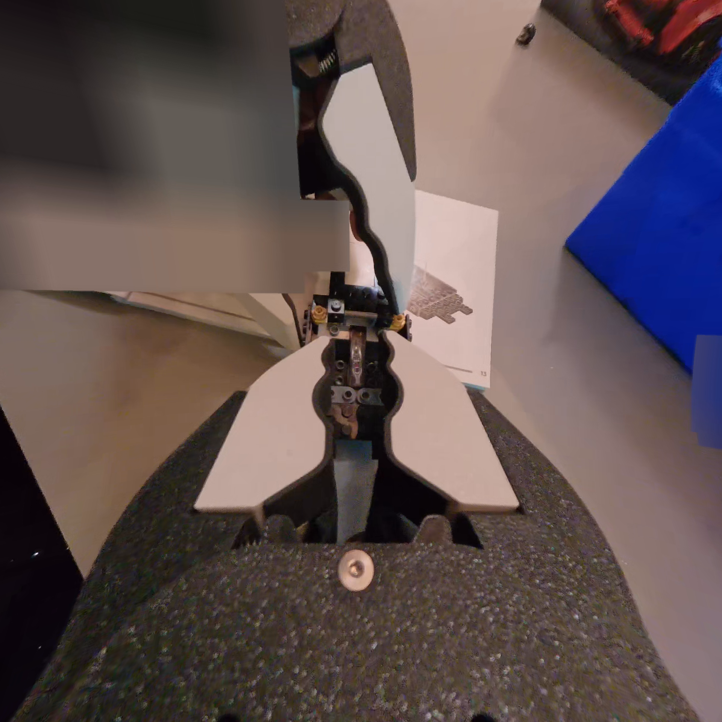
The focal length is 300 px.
range to the spot at pixel column 413, row 546 (inches):
2.1
camera-to-spot at pixel column 373, row 388 distance (inches):
5.8
depth at the spot at pixel column 327, row 342 (inches):
4.7
distance from camera to the spot at pixel column 323, row 164 (inches):
4.9
